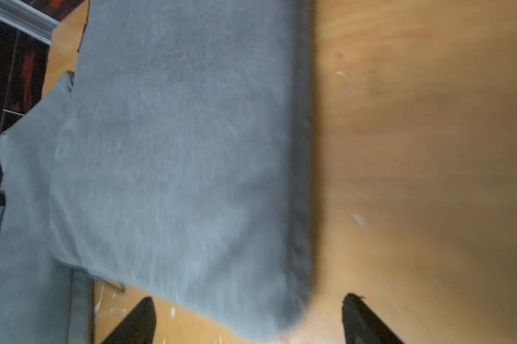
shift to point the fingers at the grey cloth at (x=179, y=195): Left 4.0cm, then up 0.1cm.
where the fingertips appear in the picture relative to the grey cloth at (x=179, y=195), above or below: Below.
